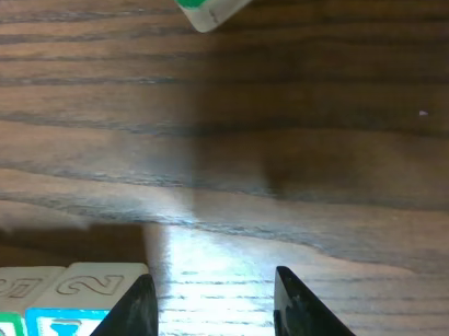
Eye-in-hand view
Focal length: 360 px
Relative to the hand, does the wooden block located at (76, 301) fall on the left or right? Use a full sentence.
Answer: Relative to the end effector, the wooden block located at (76, 301) falls on the left.
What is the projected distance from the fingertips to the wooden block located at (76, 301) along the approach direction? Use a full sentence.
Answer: The approach-axis offset between the TCP and the wooden block located at (76, 301) is 0.010 metres.
